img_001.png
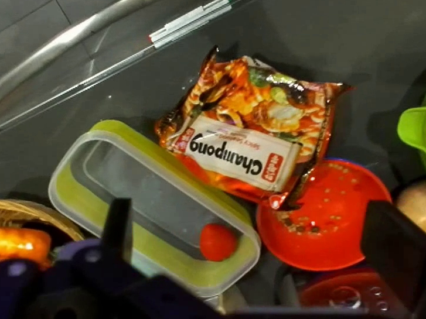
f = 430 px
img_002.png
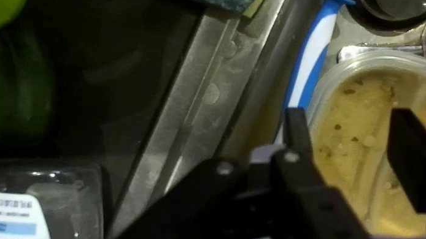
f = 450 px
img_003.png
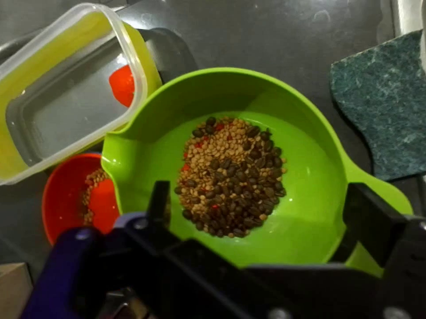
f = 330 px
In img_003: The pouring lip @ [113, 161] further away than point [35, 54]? Nope
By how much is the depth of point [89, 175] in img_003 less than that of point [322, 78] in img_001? 8.9 centimetres
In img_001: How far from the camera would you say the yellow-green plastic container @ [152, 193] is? About 52.2 centimetres
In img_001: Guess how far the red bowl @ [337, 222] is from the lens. About 50.8 centimetres
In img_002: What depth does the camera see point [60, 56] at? About 30.3 centimetres
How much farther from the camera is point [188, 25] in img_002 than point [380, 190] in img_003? 6.3 centimetres
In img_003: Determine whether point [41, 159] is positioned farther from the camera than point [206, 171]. Yep
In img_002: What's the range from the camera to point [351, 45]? About 37.2 centimetres
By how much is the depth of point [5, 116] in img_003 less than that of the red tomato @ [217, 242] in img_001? 9.8 centimetres
